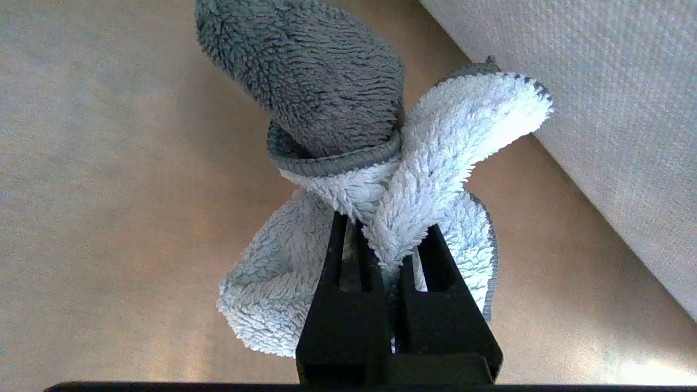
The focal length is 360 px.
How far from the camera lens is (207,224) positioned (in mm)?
209

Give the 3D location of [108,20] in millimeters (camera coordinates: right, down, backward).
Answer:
(-122, -92, -178)

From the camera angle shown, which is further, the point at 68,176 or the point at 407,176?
the point at 68,176

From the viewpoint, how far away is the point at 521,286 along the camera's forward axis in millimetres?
343

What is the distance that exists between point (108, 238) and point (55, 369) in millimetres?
71

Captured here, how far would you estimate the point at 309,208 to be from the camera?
13.3 centimetres

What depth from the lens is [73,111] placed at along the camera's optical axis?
17.6 centimetres

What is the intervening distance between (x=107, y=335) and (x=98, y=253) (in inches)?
1.77

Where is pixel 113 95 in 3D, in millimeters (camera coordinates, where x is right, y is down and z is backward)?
(-123, -55, -183)

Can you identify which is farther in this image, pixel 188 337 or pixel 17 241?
pixel 188 337

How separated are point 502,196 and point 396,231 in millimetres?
259

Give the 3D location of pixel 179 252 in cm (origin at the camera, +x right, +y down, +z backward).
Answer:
(-9.8, 3.0, -20.3)

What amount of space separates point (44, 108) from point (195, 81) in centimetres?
7.1

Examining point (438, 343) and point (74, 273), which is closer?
point (438, 343)

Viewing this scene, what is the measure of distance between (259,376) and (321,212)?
15.1cm

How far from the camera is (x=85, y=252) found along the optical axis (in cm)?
18.4

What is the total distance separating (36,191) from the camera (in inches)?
6.82

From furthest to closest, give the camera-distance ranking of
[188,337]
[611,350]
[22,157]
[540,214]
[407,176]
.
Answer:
1. [611,350]
2. [540,214]
3. [188,337]
4. [22,157]
5. [407,176]

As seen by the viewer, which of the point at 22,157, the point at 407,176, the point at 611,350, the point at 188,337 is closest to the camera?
the point at 407,176

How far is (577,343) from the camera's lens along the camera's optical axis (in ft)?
1.274

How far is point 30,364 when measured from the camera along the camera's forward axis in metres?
0.176

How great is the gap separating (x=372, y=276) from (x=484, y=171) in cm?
25.1

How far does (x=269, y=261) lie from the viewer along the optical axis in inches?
5.18
